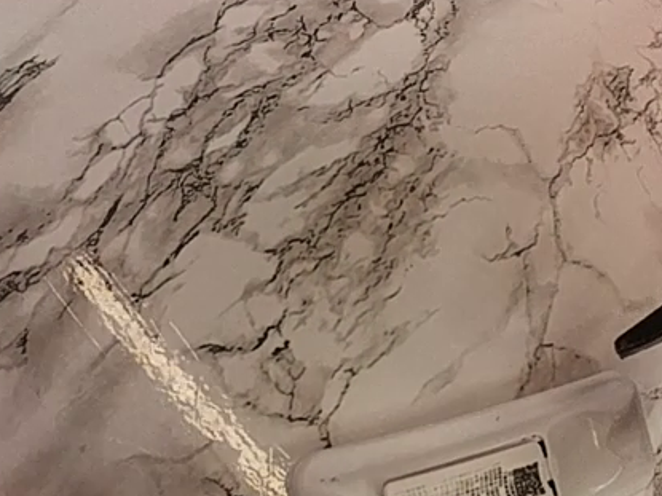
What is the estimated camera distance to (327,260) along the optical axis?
0.611 ft

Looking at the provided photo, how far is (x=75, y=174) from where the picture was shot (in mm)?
178

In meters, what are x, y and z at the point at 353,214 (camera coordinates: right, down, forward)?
(0.008, -0.012, 0.196)

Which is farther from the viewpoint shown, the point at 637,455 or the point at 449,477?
the point at 637,455

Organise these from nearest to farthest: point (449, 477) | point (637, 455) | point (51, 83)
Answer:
1. point (449, 477)
2. point (637, 455)
3. point (51, 83)

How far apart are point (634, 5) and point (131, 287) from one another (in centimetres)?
36.5

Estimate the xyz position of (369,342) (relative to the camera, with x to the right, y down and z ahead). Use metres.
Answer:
(0.013, 0.031, 0.178)

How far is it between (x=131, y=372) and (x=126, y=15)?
15.1 centimetres

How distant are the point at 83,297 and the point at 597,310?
19.6 cm

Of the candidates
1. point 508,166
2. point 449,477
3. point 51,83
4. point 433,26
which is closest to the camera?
point 449,477

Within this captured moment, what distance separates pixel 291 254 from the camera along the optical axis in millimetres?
184

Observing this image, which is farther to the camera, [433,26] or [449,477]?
[433,26]

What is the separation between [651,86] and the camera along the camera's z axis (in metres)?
0.279

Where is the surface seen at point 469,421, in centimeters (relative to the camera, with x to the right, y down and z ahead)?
(4.3, 5.4, 15.8)

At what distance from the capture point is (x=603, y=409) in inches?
6.43

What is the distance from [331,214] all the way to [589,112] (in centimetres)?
15.6

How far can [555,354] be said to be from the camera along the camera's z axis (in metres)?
0.192

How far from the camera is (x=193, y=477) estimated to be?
14.9 centimetres

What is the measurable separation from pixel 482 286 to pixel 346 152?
73 mm

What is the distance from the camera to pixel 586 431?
158 mm

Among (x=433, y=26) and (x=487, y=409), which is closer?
(x=487, y=409)

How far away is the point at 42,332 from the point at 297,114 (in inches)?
4.83

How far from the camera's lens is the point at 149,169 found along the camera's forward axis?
7.28 inches
